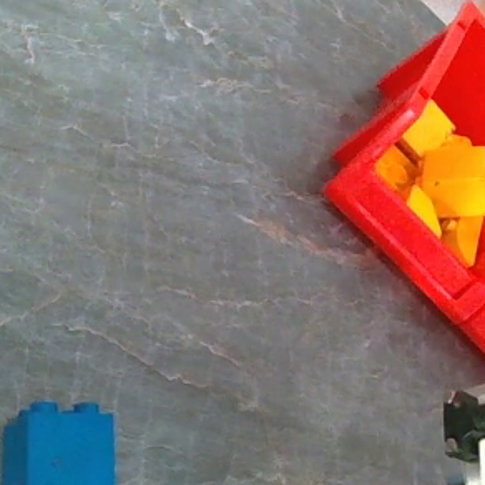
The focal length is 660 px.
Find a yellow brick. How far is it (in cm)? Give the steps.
Location: (439, 128)
Endpoints: (413, 153), (442, 113)
Apparent span = sqrt((442 - 413)^2 + (153 - 113)^2) = 49 px
Real span ≈ 3.3 cm
Distance from the camera = focal length * real span / apparent span = 660 * 3.3 / 49 = 44.4 cm
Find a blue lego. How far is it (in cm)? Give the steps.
Location: (58, 455)
Endpoints: (2, 466), (113, 466)
Apparent span = 113 - 2 = 111 px
Real span ≈ 4.1 cm
Distance from the camera = focal length * real span / apparent span = 660 * 4.1 / 111 = 24.4 cm
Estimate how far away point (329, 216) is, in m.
0.401
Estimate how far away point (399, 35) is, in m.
0.522
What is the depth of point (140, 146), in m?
0.332
